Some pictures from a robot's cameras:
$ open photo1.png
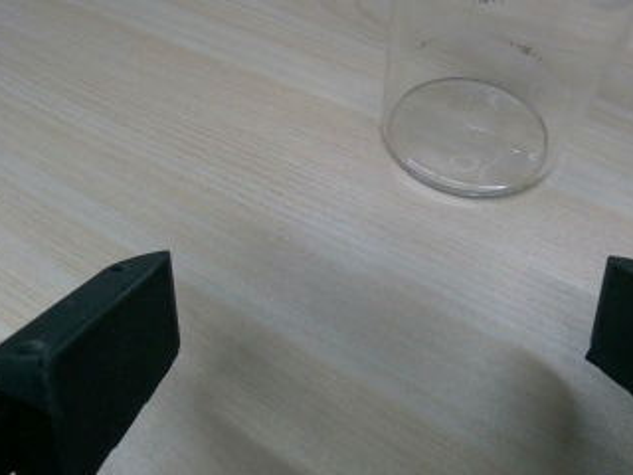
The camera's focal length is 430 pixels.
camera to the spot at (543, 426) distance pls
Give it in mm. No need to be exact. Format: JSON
{"result_mm": 94}
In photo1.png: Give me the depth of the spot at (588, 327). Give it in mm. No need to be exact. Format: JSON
{"result_mm": 105}
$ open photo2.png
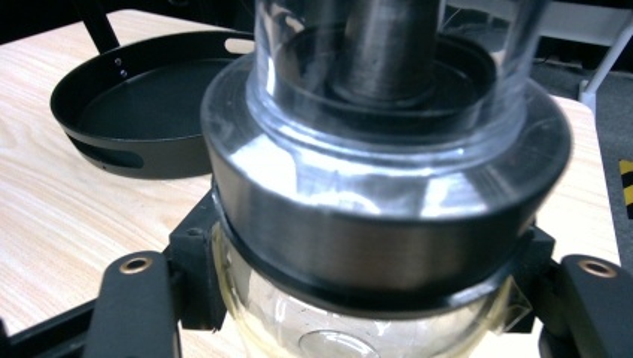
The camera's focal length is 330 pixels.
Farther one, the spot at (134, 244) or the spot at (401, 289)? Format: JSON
{"result": "spot at (134, 244)"}
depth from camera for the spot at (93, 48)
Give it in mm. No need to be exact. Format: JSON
{"result_mm": 487}
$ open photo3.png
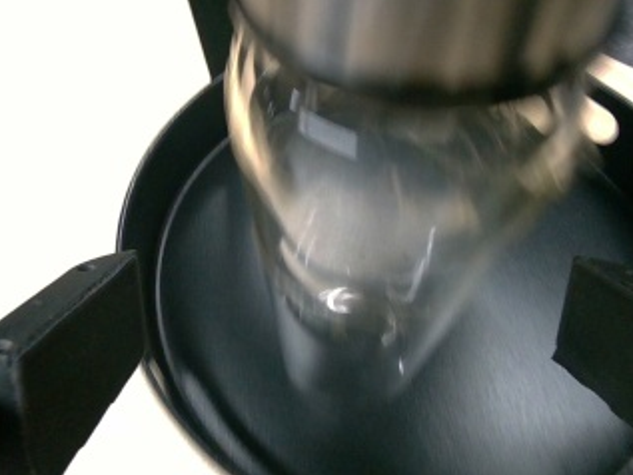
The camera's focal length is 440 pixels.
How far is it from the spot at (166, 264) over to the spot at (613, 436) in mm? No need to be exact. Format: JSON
{"result_mm": 204}
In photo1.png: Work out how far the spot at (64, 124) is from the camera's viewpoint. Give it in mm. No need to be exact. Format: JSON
{"result_mm": 155}
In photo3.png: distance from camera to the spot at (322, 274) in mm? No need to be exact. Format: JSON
{"result_mm": 200}
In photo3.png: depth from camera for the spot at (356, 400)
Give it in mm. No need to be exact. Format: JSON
{"result_mm": 178}
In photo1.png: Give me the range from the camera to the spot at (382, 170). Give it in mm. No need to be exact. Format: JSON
{"result_mm": 136}
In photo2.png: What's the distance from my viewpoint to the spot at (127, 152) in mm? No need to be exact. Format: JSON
{"result_mm": 262}
